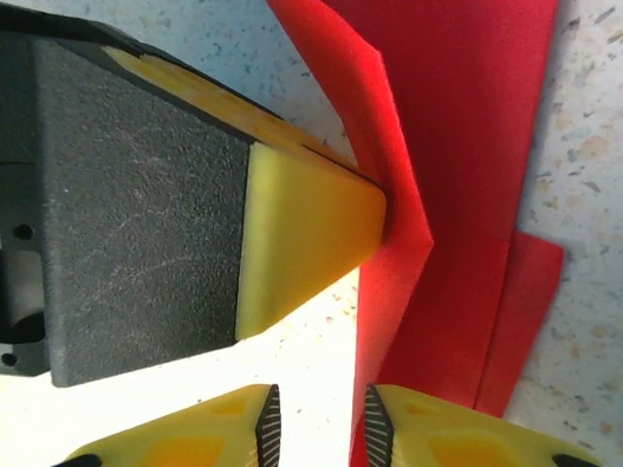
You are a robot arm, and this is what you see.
> how much do we translate the arm in the plane perpendicular to the gripper's axis to target the red sheet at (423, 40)
Measure in millimetres. Digits only. Positive means right and up.
[23, 65]
> How far ahead of your fingertips is the red sheet, counting only the way the gripper faces? Measure in millimetres. Digits only.
48
